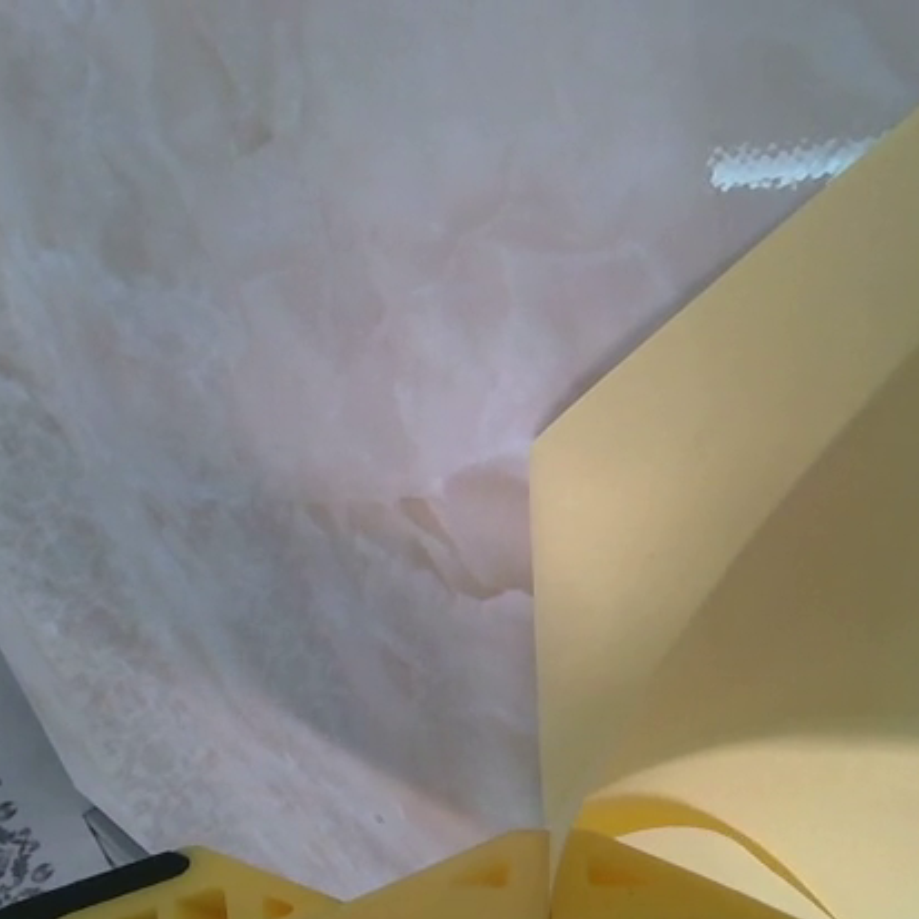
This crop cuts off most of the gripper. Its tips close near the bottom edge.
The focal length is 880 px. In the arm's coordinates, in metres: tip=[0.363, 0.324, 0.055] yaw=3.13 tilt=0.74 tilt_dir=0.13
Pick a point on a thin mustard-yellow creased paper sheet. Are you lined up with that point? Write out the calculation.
Thin mustard-yellow creased paper sheet: pixel (895, 535)
Where the gripper would land if lowered vertically: (742, 696)
Gap right in the image ≈ 0.015 m
Gap up in the image ≈ 0.030 m
Image right, in the arm's axes = (cos(yaw), sin(yaw)) = (cos(3.13), sin(3.13)) = (-1.000, 0.012)
Image up, in the arm's axes = (-sin(yaw), cos(yaw)) = (-0.012, -1.000)
Move = gap right · image right + gap up · image up = 0.015 · (-1.000, 0.012) + 0.030 · (-0.012, -1.000) = (-0.015, -0.030) m
New position = tip + move = (0.363, 0.324) + (-0.015, -0.030) = (0.348, 0.294) m
Distance to move = √((-0.015)² + (-0.030)²) = 0.034 m
Lined up (within 0.02 m)? 0.034 ≥ 0.02, so no
